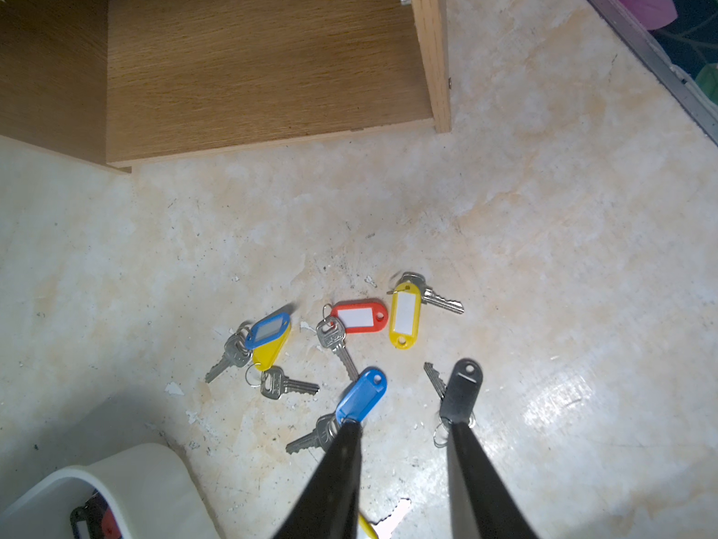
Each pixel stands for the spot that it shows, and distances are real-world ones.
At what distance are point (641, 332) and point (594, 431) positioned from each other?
71 mm

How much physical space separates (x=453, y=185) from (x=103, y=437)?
40.2 cm

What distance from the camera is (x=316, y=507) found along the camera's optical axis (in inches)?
2.51

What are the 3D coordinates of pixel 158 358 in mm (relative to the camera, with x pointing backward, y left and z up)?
(-316, 187, -79)

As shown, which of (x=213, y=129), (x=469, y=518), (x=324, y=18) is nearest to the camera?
(x=469, y=518)

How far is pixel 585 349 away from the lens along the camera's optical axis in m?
0.204

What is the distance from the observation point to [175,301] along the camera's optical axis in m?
0.312

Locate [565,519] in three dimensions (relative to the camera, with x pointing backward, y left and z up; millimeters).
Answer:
(-204, -144, -163)

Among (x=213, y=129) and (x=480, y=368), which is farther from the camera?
(x=213, y=129)

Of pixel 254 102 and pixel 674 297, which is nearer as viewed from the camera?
pixel 674 297

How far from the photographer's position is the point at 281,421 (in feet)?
0.897

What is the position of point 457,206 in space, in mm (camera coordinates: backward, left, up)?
(-234, -78, 46)

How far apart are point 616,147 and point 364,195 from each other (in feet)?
0.618

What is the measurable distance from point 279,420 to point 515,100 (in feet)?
1.015

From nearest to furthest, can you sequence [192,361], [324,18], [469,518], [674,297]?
[469,518], [674,297], [324,18], [192,361]

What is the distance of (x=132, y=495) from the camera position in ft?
0.817

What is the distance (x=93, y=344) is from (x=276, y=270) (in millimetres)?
215

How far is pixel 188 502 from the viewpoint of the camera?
0.282 metres

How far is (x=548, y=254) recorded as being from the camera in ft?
0.700

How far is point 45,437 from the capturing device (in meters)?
0.358

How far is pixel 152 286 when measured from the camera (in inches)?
12.62

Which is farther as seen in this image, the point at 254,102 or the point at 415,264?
the point at 254,102

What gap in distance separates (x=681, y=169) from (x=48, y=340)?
23.08 inches
